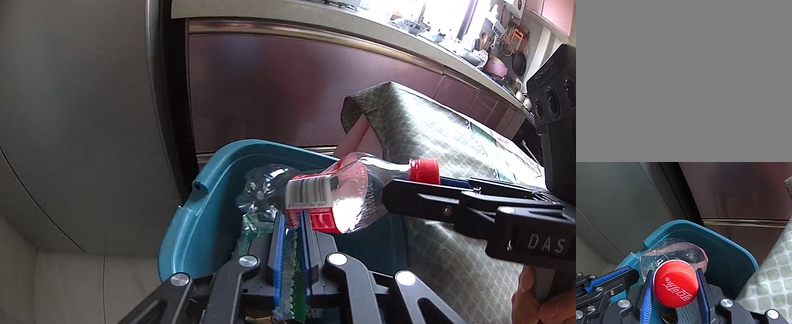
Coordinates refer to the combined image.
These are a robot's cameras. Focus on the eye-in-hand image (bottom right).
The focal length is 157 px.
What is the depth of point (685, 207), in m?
0.56
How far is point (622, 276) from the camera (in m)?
0.16
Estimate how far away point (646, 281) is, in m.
0.10
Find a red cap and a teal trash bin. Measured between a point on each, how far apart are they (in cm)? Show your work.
Red cap: pixel (675, 286), depth ≈ 9.6 cm
Teal trash bin: pixel (726, 243), depth ≈ 20.6 cm
Offset in the image plane ≈ 7.4 cm
Depth offset = 20.6 − 9.6 = 11.0 cm
Total distance = √(offset in the image plane² + depth offset²) = √(7.4² + 11.0²) = 13.3 cm
